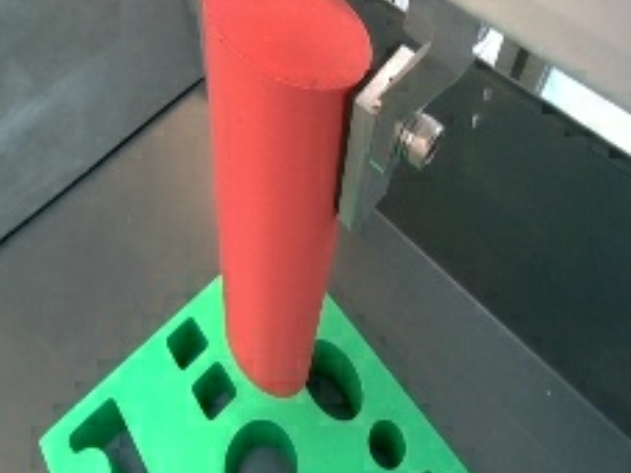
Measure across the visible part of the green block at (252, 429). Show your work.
Physical size: about 28.2 cm
Edge pixels: (51, 429), (432, 429)
Apparent size = 432 - 51 = 381 px
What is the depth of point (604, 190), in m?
0.300
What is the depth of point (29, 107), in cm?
47.9
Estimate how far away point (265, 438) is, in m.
0.346
